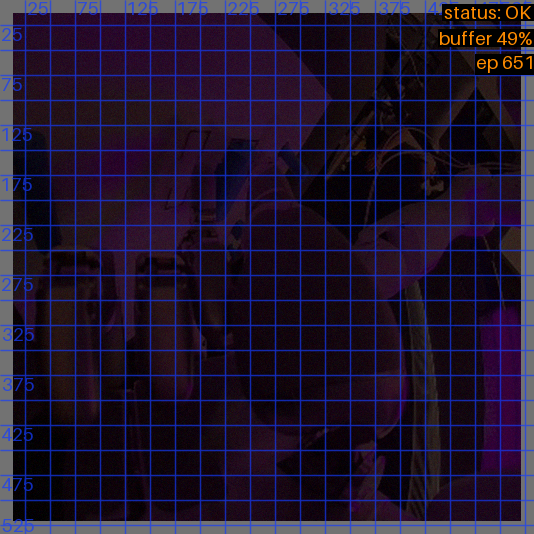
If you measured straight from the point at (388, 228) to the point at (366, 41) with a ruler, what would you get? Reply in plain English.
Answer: Roughly 251 mm in a straight line.
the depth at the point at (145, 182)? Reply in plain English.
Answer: Roughly 112 mm.
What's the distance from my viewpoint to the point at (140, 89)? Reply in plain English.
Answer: 68 mm or so.
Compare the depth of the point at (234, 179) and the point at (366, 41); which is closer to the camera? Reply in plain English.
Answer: The point at (234, 179) is the nearer one.
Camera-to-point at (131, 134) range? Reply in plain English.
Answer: 81 mm from the camera.
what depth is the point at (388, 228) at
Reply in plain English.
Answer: I'd say 337 mm.
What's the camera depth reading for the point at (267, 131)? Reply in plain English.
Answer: Depth: 186 mm.
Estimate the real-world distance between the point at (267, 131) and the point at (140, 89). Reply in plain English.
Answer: Around 139 mm, point to point.
